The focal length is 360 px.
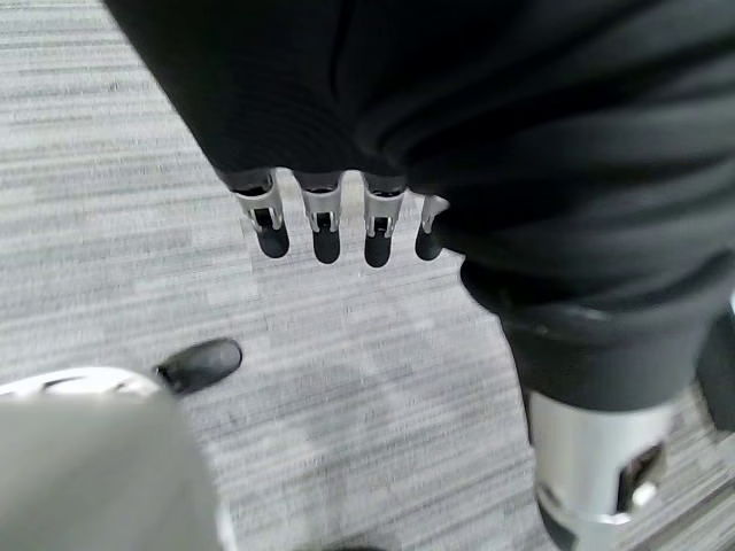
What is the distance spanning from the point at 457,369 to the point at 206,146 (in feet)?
2.185

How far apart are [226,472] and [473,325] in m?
0.501

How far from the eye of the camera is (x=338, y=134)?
6.8 centimetres

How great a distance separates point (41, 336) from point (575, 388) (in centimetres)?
68.3

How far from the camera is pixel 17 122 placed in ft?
1.803

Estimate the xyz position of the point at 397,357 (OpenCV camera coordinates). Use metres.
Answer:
(0.041, 0.113, 0.656)

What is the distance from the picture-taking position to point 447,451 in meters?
0.658

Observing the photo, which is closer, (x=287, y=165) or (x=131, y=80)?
(x=287, y=165)

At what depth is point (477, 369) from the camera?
703 mm

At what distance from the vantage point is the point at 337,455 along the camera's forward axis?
1.964 ft

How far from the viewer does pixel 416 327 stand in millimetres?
677

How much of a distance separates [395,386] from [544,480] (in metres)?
0.554

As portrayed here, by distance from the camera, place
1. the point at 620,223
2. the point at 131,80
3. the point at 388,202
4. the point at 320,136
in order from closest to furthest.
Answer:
the point at 620,223 < the point at 320,136 < the point at 388,202 < the point at 131,80

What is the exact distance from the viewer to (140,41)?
5.2 centimetres

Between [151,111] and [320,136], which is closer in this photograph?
[320,136]

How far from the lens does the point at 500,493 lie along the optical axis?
677 mm

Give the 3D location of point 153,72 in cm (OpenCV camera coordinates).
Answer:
(-3.6, -3.7, 5.9)

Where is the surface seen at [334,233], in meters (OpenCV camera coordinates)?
(-0.021, -0.032, 0.185)

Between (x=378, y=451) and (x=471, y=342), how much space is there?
270 mm

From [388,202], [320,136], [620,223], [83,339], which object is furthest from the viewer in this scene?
[83,339]

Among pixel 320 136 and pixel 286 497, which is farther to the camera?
pixel 286 497

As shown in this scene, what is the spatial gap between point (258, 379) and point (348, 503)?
0.253m

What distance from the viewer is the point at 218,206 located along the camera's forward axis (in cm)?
61.0
